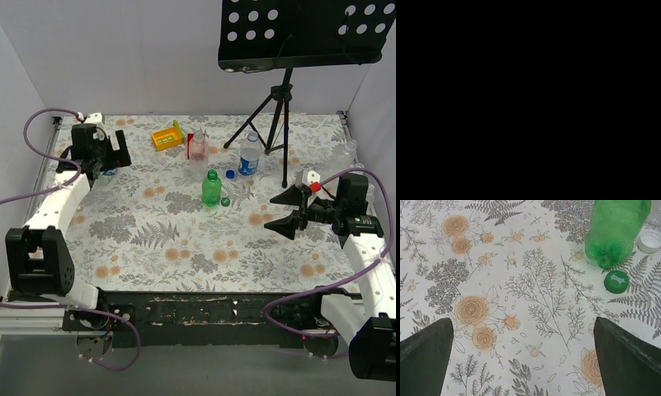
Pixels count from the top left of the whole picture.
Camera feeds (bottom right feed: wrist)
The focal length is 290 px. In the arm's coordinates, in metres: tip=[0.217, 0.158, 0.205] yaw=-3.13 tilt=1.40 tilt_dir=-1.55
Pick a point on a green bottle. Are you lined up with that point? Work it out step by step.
Green bottle: at (618, 216)
Where the gripper would land if lowered vertically: (530, 393)
Gap right in the picture ≈ 0.096 m
Gap up in the picture ≈ 0.157 m
Picture right, in the arm's axes = (cos(yaw), sin(yaw)) = (cos(-3.13), sin(-3.13)) = (-1.000, -0.012)
Picture up, in the arm's axes = (-sin(yaw), cos(yaw)) = (0.012, -1.000)
Move = gap right × picture right + gap up × picture up = 0.096 × (-1.000, -0.012) + 0.157 × (0.012, -1.000) = (-0.094, -0.158) m
Target = tip + move = (0.217, 0.158) + (-0.094, -0.158) = (0.123, 0.000) m
Distance to move = √((-0.094)² + (-0.158)²) = 0.184 m
Lined up (within 0.02 m)? 0.184 ≥ 0.02, so no
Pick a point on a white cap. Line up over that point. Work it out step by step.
White cap: at (649, 241)
Where the gripper would land if lowered vertically: (530, 393)
Gap right in the picture ≈ 0.167 m
Gap up in the picture ≈ 0.198 m
Picture right, in the arm's axes = (cos(yaw), sin(yaw)) = (cos(-3.13), sin(-3.13)) = (-1.000, -0.012)
Picture up, in the arm's axes = (-sin(yaw), cos(yaw)) = (0.012, -1.000)
Move = gap right × picture right + gap up × picture up = 0.167 × (-1.000, -0.012) + 0.198 × (0.012, -1.000) = (-0.165, -0.200) m
Target = tip + move = (0.217, 0.158) + (-0.165, -0.200) = (0.052, -0.042) m
Distance to move = √((-0.165)² + (-0.200)²) = 0.259 m
Lined up before moving (within 0.02 m)? 0.259 ≥ 0.02, so no
